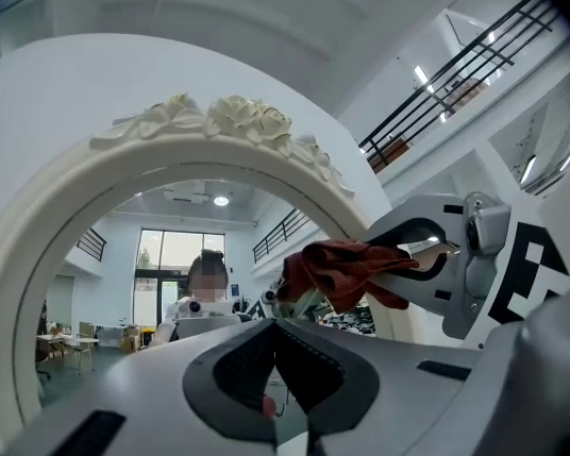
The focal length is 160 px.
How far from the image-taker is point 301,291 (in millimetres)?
148

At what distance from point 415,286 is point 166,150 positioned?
0.833 ft

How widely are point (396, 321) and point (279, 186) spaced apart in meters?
0.270

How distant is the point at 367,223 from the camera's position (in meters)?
0.216

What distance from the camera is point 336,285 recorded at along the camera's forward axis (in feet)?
0.405

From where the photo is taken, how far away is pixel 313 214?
0.238 m

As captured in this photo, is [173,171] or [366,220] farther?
[366,220]

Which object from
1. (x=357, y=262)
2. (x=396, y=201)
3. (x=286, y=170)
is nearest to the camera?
(x=357, y=262)

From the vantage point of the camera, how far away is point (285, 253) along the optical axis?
14.848 feet

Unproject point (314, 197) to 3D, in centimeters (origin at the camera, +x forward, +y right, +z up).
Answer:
(21.9, 4.0, 4.3)

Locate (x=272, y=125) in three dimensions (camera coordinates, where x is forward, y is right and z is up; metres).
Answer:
(0.171, -0.013, 0.119)

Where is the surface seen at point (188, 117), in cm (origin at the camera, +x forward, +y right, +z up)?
(12.6, -9.2, 11.1)

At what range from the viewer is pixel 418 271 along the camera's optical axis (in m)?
0.117

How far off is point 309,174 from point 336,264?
116 mm

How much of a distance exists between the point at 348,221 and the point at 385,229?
0.263 ft

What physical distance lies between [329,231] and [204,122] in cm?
21.4

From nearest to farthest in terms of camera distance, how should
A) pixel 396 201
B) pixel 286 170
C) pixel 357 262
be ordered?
1. pixel 357 262
2. pixel 286 170
3. pixel 396 201

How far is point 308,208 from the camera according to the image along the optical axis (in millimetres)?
235

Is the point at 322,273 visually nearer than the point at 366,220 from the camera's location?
Yes

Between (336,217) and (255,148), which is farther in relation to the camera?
(336,217)

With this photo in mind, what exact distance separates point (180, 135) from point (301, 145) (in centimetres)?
13.9

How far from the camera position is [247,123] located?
15.8cm

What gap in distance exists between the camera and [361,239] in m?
0.164
